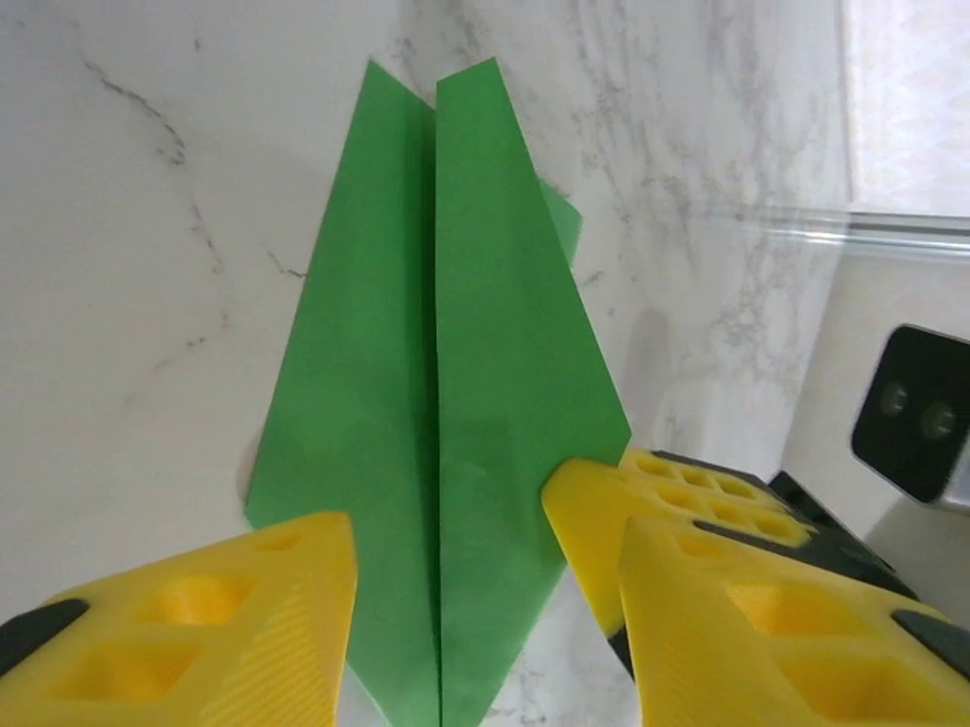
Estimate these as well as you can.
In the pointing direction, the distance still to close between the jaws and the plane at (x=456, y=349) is 5.9 centimetres.
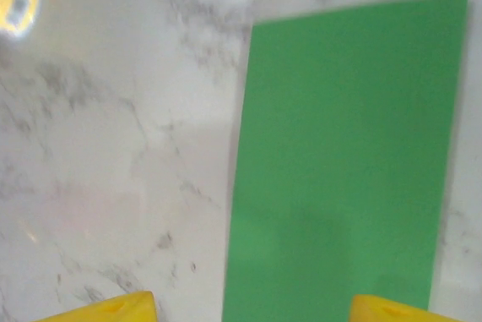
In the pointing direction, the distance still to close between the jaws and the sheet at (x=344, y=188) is 7.0 centimetres.
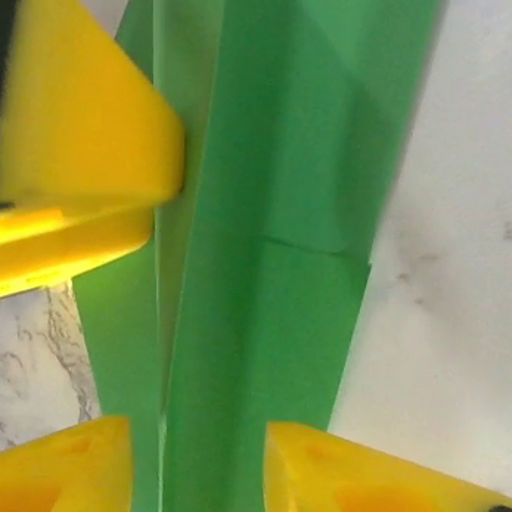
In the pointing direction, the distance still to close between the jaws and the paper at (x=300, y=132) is 5.5 centimetres.
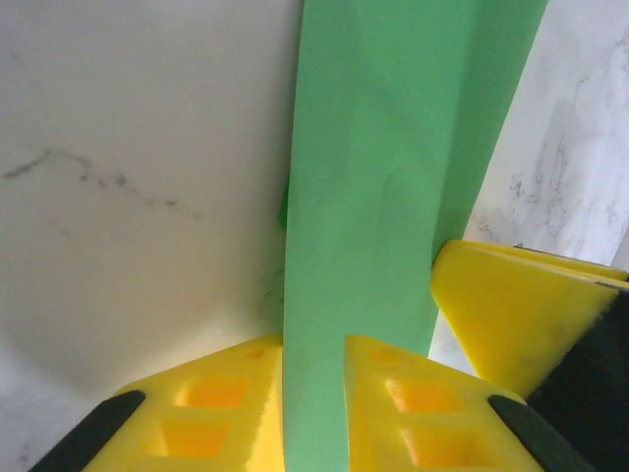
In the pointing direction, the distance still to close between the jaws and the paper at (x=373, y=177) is 2.7 centimetres.
